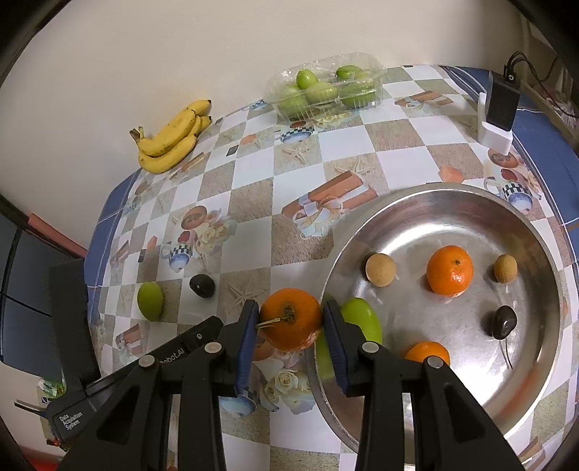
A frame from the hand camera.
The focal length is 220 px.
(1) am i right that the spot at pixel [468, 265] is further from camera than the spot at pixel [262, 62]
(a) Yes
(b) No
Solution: (b)
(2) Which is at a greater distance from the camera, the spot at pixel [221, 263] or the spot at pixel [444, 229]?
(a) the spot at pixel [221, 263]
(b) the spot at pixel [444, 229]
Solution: (a)
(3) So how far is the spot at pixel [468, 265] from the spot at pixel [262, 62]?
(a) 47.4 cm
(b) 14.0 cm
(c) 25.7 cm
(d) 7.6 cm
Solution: (a)
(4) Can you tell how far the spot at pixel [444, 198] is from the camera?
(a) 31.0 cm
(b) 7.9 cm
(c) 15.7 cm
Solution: (c)
